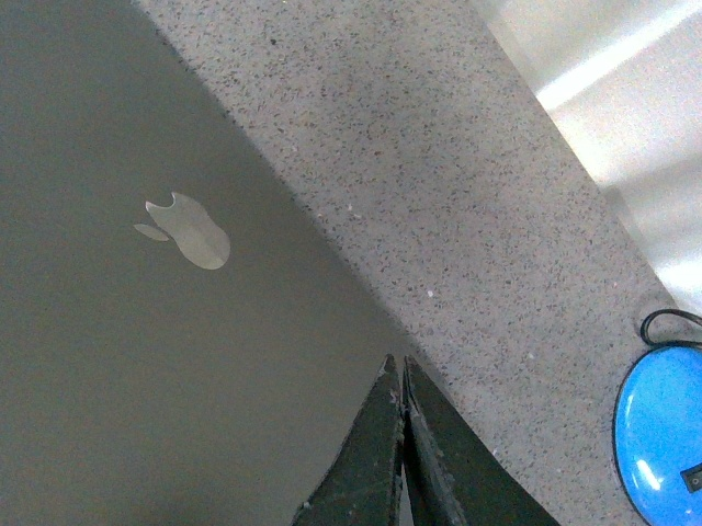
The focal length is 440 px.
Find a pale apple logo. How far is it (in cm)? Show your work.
Position in the image: (188, 230)
Edges: (145, 203), (229, 253)
Apparent span = √((229 - 145)² + (253 - 203)²) = 98 px
Physical span ≈ 4.8 cm
Depth = focal length × physical span / apparent span = 440 × 4.8 / 98 = 21.6 cm
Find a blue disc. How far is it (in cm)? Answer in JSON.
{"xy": [664, 429], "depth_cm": 29.5}
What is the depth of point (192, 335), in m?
0.215
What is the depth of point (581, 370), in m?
0.304
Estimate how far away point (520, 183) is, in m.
0.312
